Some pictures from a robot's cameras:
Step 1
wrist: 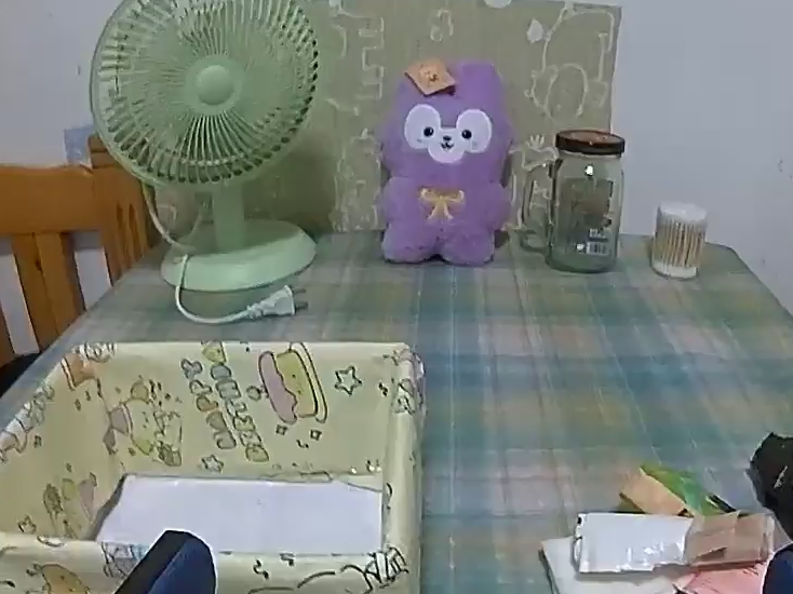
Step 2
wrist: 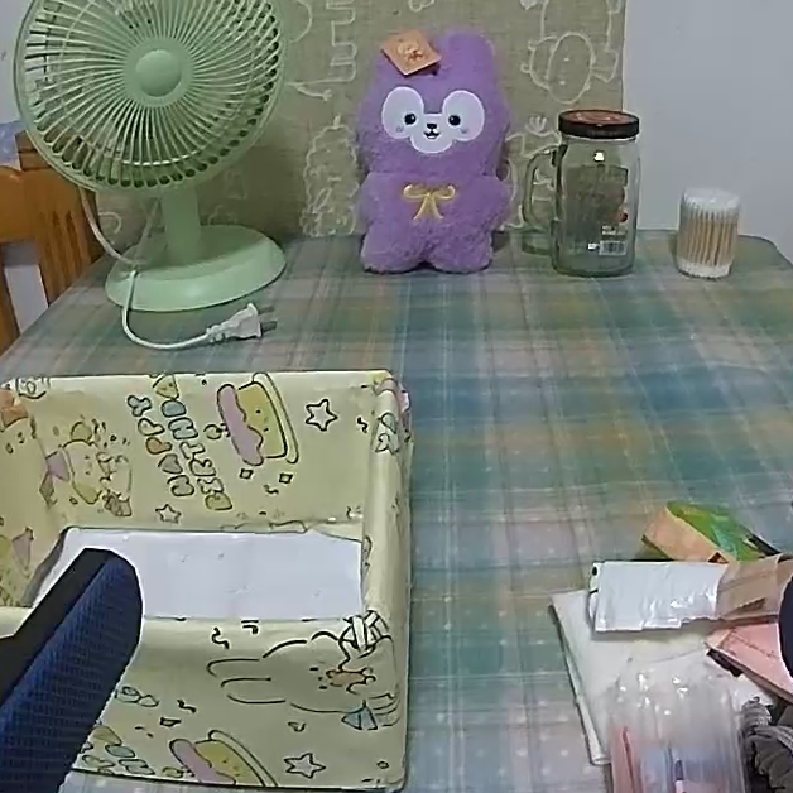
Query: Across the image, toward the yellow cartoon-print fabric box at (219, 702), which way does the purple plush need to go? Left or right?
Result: left
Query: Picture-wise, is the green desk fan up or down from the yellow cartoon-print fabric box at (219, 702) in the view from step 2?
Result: up
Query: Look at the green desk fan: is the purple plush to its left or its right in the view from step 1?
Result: right
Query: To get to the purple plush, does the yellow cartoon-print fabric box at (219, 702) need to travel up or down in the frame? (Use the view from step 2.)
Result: up
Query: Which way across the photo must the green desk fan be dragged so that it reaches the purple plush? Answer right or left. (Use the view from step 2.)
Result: right
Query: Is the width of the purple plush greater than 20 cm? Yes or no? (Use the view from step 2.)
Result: no
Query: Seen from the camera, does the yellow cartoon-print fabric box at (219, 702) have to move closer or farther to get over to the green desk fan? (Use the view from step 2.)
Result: farther
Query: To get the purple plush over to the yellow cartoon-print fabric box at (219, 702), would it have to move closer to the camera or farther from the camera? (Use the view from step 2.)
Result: closer
